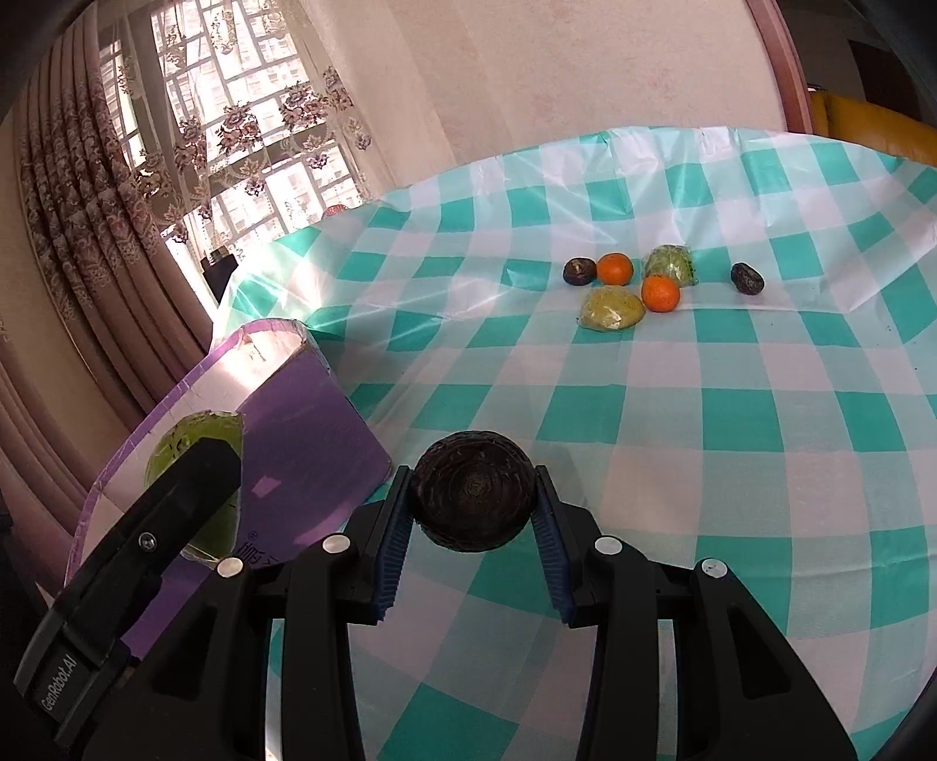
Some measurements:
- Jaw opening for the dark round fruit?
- 0.037 m
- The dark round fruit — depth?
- 0.103 m
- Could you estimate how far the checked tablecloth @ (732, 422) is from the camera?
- 0.188 m
